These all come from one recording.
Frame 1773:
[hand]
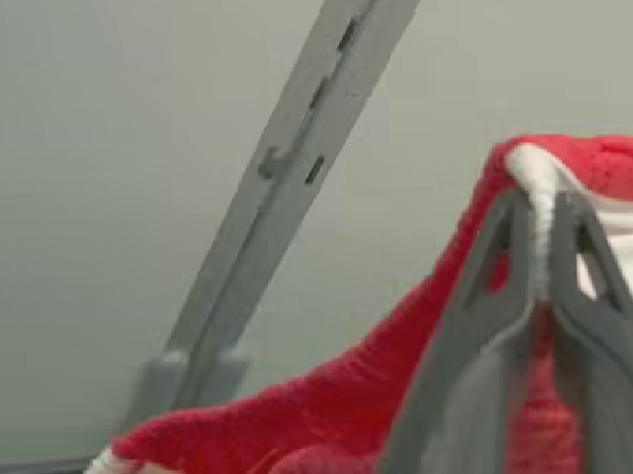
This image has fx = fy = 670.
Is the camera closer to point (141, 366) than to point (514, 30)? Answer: no
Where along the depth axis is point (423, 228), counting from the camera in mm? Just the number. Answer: 737
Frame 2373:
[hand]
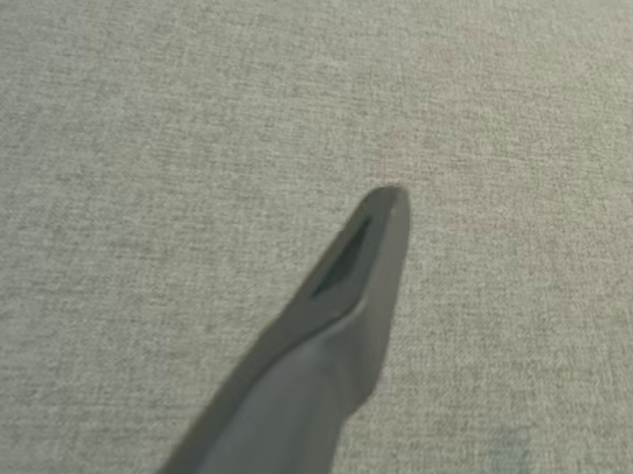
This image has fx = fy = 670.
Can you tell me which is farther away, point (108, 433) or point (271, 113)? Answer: point (271, 113)
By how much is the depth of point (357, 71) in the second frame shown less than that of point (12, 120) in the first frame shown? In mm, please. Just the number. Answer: 316
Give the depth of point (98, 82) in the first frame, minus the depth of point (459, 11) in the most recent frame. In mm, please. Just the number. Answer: 283
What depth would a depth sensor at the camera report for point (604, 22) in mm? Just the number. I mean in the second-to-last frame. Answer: 619
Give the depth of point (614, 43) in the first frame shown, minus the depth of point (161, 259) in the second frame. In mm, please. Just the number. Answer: 467
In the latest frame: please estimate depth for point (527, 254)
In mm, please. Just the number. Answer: 180
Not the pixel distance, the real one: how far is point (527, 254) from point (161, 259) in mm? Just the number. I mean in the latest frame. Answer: 92
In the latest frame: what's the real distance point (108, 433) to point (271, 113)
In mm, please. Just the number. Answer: 95
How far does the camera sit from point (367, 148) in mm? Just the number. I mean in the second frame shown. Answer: 199
